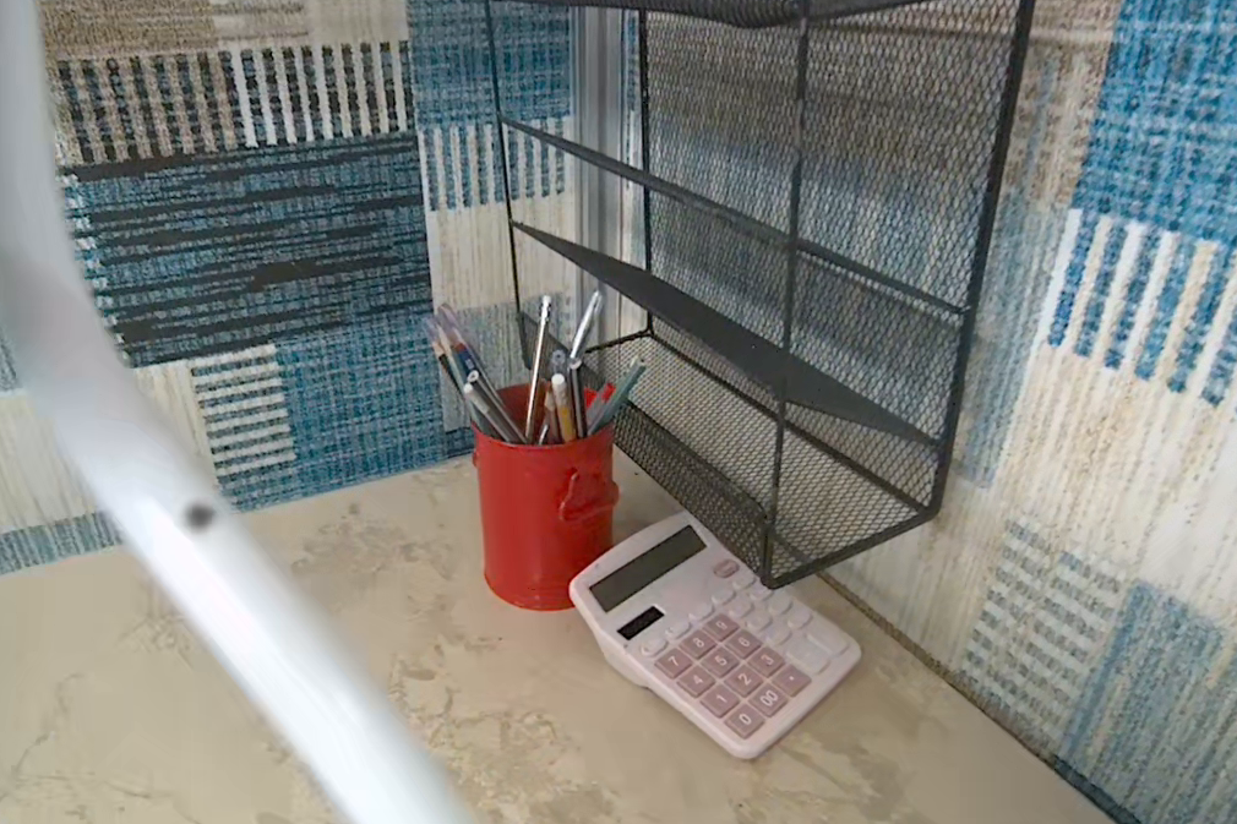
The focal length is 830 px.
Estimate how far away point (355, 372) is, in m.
0.74
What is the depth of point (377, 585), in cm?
58.8
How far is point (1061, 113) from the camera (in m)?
0.38
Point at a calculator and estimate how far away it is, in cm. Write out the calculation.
Position in the image: (699, 634)
Edges: (604, 555), (808, 709)
Size in pixels = sqrt((808 - 604)^2 + (709 - 555)^2) = 256 px
True size: about 14.9 cm
Depth = focal length * true size / size in pixels = 830 * 14.9 / 256 = 48.3 cm
